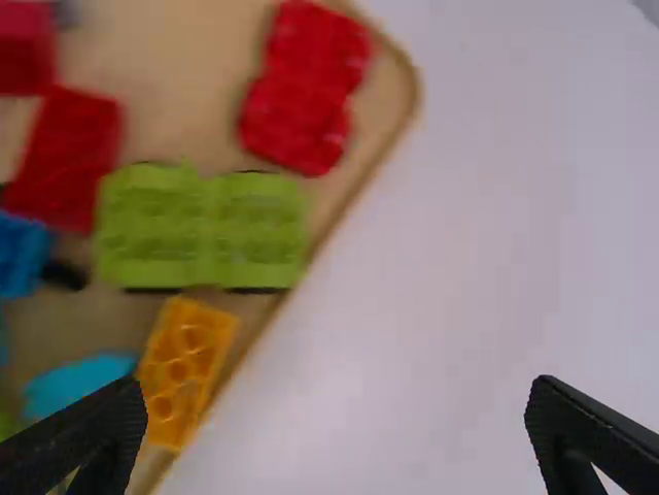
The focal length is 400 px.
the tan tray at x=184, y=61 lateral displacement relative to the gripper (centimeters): left 8.6
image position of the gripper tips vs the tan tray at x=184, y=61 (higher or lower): lower
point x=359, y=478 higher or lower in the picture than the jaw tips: lower
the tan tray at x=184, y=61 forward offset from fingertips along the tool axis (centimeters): 17.5
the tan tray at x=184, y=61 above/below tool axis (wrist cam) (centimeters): up 7.0
